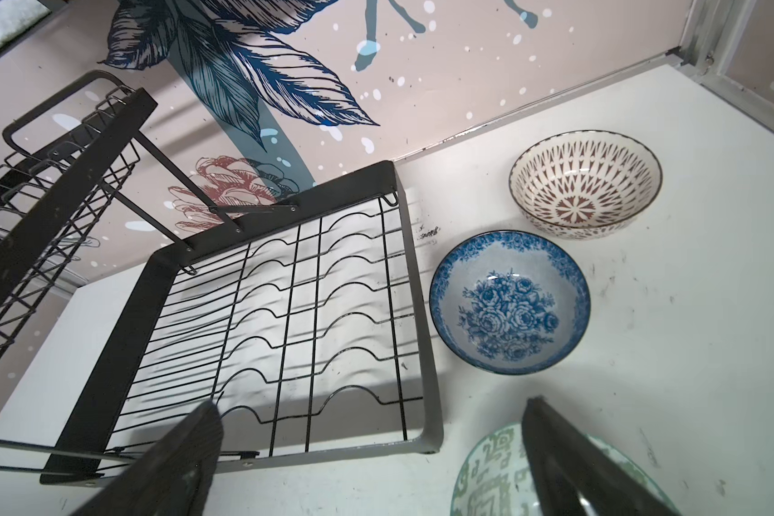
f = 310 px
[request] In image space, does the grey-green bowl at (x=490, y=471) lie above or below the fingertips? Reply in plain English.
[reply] In the frame, the grey-green bowl at (x=490, y=471) is below the fingertips.
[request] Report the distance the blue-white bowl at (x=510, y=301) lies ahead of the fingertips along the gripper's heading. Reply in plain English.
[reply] The blue-white bowl at (x=510, y=301): 17 cm.
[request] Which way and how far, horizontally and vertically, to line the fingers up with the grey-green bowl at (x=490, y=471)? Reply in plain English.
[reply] 8 cm to the right and 14 cm down should do it.
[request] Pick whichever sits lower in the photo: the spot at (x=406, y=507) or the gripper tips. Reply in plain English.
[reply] The spot at (x=406, y=507) is lower in the photo.
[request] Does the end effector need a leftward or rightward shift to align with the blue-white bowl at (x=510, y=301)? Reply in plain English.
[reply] Pretty sure it's right.
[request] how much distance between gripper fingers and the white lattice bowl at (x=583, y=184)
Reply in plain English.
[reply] The white lattice bowl at (x=583, y=184) is 33 cm away.
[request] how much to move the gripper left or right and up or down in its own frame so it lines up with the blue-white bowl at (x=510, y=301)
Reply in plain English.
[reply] The sideways and vertical offset from the gripper's axis to the blue-white bowl at (x=510, y=301) is 13 cm to the right and 9 cm down.
